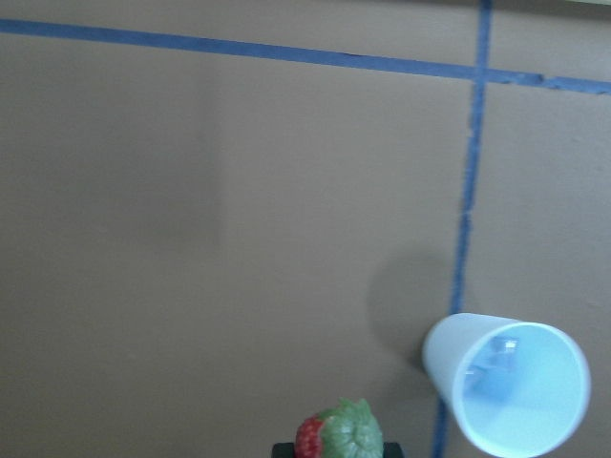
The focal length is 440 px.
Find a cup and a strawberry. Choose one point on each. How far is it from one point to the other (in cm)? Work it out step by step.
Cup: at (506, 385), depth ≈ 30.6 cm
Strawberry: at (342, 435), depth ≈ 14.9 cm
Difference in the image plane ≈ 13.2 cm
Depth difference = 30.6 - 14.9 = 15.7 cm
Distance = √(difference in the image plane² + depth difference²) = √(13.2² + 15.7²) = 20.5 cm
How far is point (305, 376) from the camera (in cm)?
32.0
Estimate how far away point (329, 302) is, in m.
0.321
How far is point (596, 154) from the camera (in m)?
0.334
